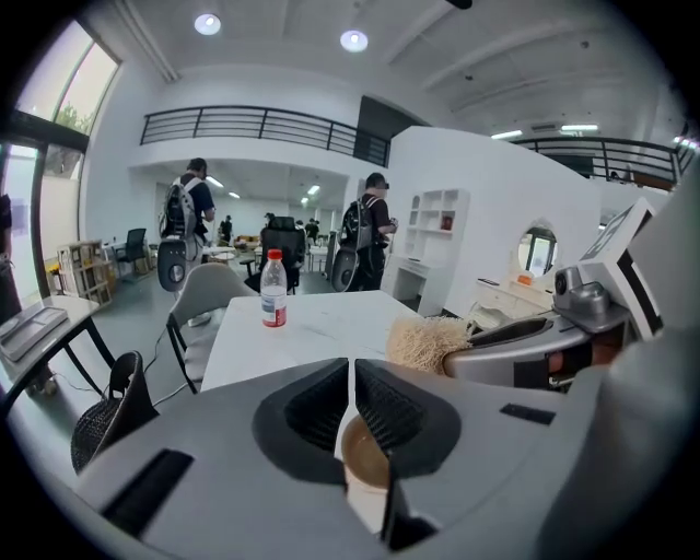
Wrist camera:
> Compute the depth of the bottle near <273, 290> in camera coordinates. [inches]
14.1 inches
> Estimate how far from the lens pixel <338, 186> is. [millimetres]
4547 millimetres
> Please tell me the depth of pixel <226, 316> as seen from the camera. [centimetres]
42.8 centimetres
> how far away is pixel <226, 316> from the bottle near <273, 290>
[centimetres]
23.3 centimetres
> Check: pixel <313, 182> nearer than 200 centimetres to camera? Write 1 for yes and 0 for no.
0
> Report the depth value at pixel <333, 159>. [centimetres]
314.4 centimetres
